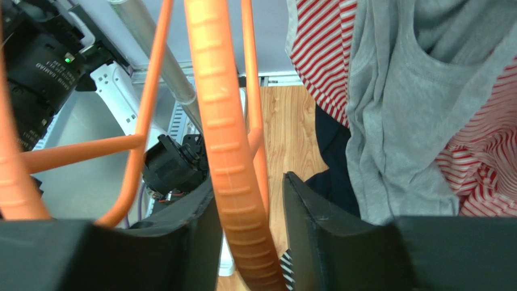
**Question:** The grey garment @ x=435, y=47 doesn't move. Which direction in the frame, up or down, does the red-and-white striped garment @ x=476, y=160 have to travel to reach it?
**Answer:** up

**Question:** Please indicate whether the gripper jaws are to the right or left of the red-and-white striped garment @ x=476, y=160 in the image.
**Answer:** left

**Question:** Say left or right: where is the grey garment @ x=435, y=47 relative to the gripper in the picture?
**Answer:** right

